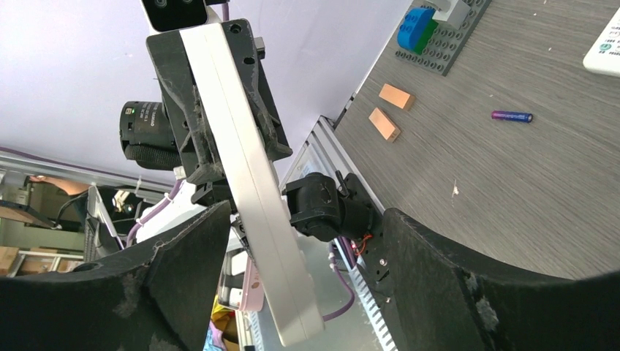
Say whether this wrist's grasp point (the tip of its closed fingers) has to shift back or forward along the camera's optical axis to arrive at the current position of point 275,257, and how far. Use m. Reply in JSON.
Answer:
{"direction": "back", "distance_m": 0.021}

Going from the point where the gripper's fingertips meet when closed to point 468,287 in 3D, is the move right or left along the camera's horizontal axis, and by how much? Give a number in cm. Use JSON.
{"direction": "right", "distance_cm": 3.7}

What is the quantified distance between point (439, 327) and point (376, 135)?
0.503 metres

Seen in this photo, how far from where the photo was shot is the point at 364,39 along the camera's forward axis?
2.184 feet

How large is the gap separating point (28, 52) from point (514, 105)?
71.5 centimetres

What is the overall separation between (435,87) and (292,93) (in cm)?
32.3

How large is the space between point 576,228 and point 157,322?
0.356 m

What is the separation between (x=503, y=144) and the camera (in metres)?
0.369

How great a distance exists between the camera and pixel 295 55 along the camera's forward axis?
64.7 centimetres

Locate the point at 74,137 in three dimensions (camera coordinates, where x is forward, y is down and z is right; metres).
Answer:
(0.611, -0.076, -0.462)

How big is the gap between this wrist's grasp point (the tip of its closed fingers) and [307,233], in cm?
32.0

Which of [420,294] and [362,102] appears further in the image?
[362,102]

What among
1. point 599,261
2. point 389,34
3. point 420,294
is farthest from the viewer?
point 389,34

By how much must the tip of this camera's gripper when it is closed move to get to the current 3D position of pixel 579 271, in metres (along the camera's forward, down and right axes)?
(0.133, 0.069, 0.245)

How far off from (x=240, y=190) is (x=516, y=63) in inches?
15.56

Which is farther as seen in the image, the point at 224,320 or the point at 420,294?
the point at 224,320

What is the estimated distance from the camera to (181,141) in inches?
8.00

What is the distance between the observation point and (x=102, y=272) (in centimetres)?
6.7

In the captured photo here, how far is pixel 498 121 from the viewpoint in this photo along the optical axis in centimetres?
37.9

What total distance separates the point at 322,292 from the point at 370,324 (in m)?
0.136

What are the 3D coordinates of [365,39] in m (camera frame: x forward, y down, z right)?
(0.666, -0.291, 0.115)

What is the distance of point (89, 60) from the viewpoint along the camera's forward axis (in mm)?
535

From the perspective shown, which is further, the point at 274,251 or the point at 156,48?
the point at 156,48

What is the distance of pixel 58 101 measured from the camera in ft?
1.843

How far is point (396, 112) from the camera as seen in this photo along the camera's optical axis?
0.536m

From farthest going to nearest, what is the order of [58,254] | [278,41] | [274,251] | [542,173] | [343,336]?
1. [58,254]
2. [278,41]
3. [343,336]
4. [542,173]
5. [274,251]

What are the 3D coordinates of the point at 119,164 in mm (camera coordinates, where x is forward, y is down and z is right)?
(671, -25, -411)
